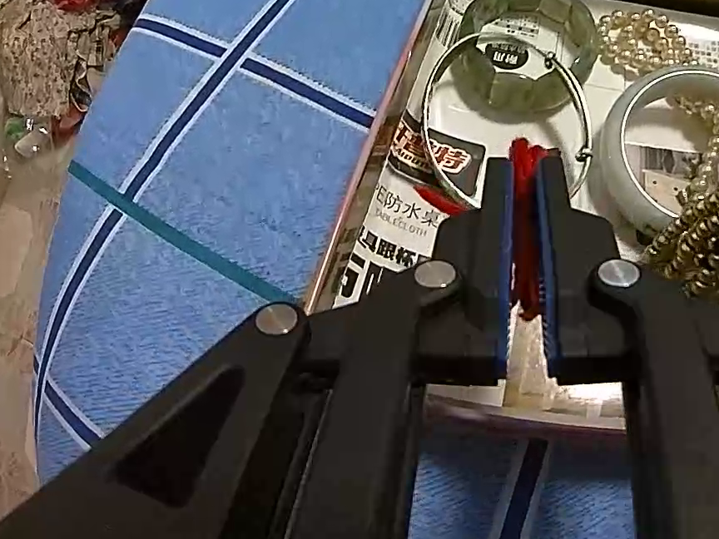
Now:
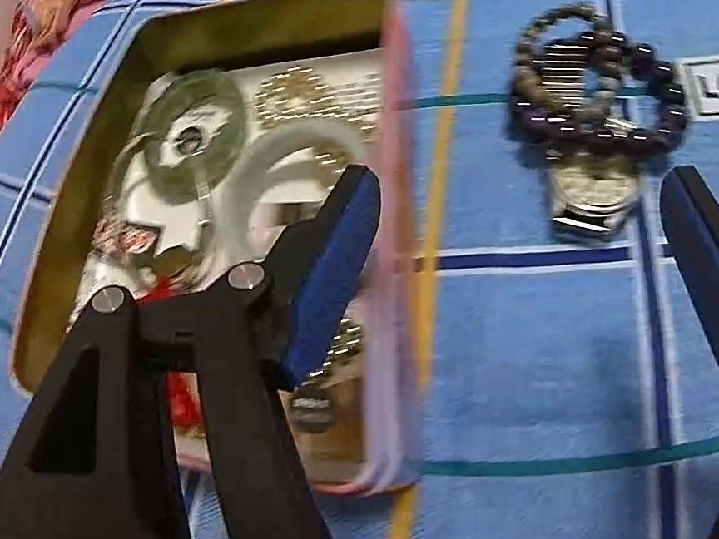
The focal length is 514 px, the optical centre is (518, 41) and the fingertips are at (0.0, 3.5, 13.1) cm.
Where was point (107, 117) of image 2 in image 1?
[437, 1]
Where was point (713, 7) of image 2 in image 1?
out of view
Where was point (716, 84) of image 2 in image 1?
out of view
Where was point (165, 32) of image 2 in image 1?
out of view
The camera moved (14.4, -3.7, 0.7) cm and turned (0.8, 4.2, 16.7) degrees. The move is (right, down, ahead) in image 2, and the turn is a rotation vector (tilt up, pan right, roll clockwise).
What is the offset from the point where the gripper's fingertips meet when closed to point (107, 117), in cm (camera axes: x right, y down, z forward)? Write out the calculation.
Same point in image 1: (437, 1)
Lens distortion: too large to triangulate
Estimated depth ≈ 18.0 cm
Right of the camera ≈ -19.1 cm
Down from the camera ≈ 3.5 cm
From the fingertips = (right, down, depth) - fingertips = (-19.1, 3.5, 18.0) - (0.0, 3.5, 13.1) = (-19.1, 0.0, 4.9) cm
If I closed now, would that point be between the fingertips? no
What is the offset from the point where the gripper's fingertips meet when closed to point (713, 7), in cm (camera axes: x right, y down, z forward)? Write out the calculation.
Same point in image 1: out of view, so can't triangulate
Estimated depth ≈ 25.6 cm
Right of the camera ≈ 10.2 cm
Down from the camera ≈ -1.8 cm
From the fingertips = (right, down, depth) - fingertips = (10.2, -1.8, 25.6) - (0.0, 3.5, 13.1) = (10.2, -5.3, 12.5) cm
If I closed now, would that point be between the fingertips? no
